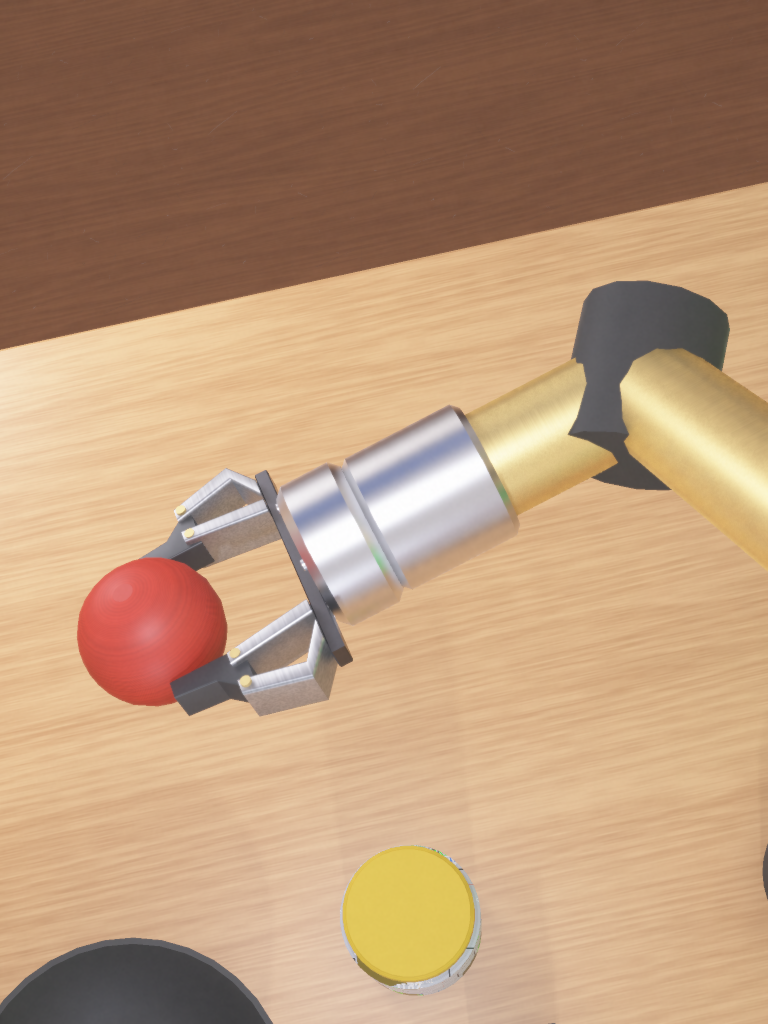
From the lens, the jar at (411,920) is about 30.7 inches away.
The depth of the spot at pixel (668,985) is 33.6 inches.
The nearer to the camera, of the spot at pixel (66,575) and the spot at pixel (411,583), is the spot at pixel (411,583).
